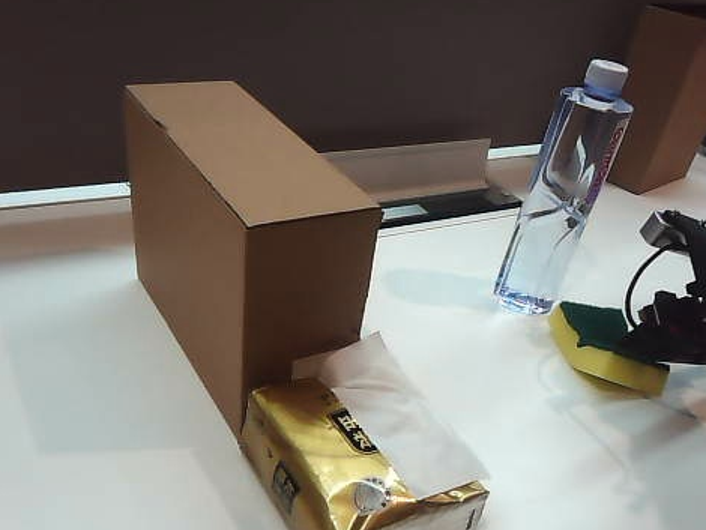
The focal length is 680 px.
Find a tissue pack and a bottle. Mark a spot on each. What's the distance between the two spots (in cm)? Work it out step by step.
Tissue pack: at (362, 479), depth ≈ 38.6 cm
Bottle: at (559, 195), depth ≈ 61.1 cm
Gap in the image plane ≈ 27.9 cm
Depth gap = 61.1 − 38.6 = 22.5 cm
Total distance = √(gap in the image plane² + depth gap²) = √(27.9² + 22.5²) = 35.8 cm
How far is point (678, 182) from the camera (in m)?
1.060
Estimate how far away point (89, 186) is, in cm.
74.3
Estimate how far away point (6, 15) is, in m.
0.574
